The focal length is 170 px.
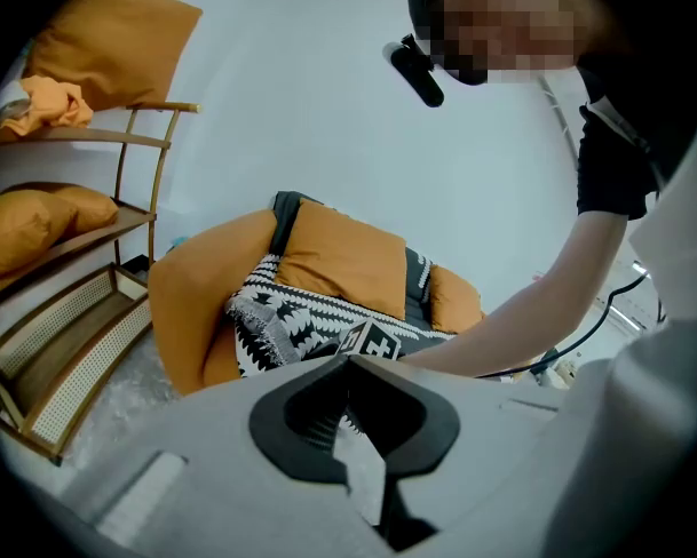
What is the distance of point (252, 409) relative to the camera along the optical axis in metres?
0.051

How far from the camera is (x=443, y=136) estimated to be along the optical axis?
0.726 meters

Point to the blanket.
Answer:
(292, 320)

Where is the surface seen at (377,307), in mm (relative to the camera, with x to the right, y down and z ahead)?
(98, 97, 585)

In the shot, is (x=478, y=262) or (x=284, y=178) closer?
(x=284, y=178)

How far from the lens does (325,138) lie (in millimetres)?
658

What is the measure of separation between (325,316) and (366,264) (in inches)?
10.61

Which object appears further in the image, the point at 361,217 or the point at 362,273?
the point at 361,217

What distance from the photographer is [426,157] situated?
76.3cm

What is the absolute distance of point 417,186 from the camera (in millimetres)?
816

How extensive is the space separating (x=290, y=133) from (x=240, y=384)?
36.40 inches

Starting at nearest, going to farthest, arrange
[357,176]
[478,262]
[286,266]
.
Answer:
[286,266]
[357,176]
[478,262]

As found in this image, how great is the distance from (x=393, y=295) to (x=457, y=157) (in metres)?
0.923

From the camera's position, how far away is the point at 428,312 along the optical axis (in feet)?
2.517

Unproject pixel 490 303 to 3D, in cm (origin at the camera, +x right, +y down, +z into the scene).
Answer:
(126.5, 23.2, 128.8)

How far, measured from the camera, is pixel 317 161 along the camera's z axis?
0.691 metres

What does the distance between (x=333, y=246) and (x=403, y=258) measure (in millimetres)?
307

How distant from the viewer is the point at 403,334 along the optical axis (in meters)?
0.509

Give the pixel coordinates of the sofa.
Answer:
[189,302]
